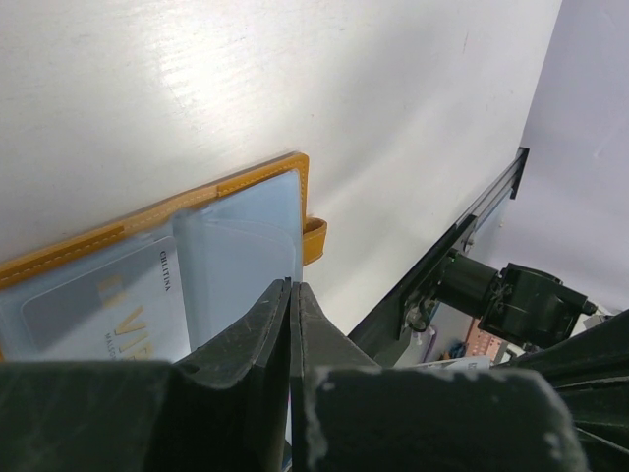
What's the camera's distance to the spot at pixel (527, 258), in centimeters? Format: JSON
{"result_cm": 78.0}

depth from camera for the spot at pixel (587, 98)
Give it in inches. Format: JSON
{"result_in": 23.8}

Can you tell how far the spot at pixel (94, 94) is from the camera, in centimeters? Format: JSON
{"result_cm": 12.6}

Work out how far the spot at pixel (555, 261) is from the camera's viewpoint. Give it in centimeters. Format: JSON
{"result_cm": 74.9}

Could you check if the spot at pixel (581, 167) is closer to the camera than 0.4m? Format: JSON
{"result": false}

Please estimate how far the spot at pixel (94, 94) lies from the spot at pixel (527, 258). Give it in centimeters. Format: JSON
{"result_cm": 80.0}

